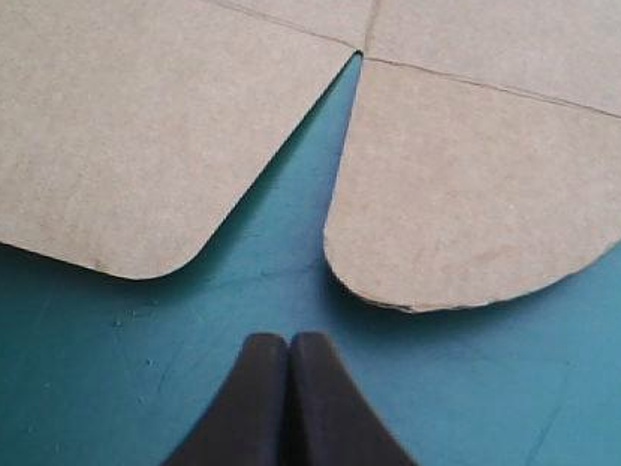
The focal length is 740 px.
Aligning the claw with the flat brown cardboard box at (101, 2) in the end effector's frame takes 6.0 centimeters left and 4.5 centimeters up.
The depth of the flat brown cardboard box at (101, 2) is 24.4 centimeters.
